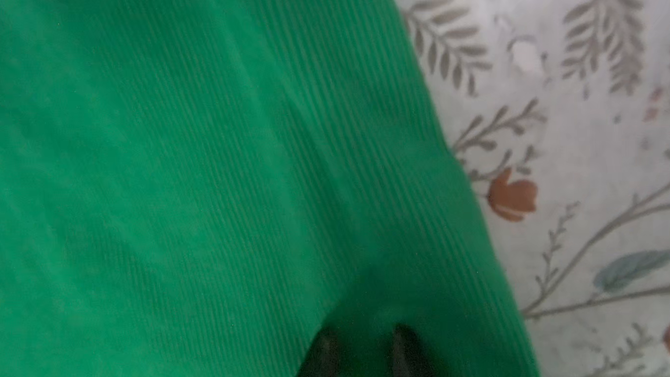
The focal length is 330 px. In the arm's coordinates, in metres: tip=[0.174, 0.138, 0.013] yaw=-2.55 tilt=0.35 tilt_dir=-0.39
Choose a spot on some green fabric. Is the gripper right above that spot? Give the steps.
Green fabric: at (179, 177)
Spot straight below the gripper: (362, 349)
Error right in the image ≈ -0.048 m
Error up in the image ≈ 0.048 m
Image right, in the arm's axes = (cos(yaw), sin(yaw)) = (cos(-2.55), sin(-2.55)) = (-0.830, -0.558)
Image up, in the arm's axes = (-sin(yaw), cos(yaw)) = (0.558, -0.830)
Move = error right · image right + error up · image up = -0.048 · (-0.830, -0.558) + 0.048 · (0.558, -0.830) = (0.067, -0.013) m
Target = tip + move = (0.174, 0.138) + (0.067, -0.013) = (0.241, 0.125) m
Distance to move = √(0.067² + (-0.013)²) = 0.068 m
Lined up (within 0.02 m)? 0.068 ≥ 0.02, so no
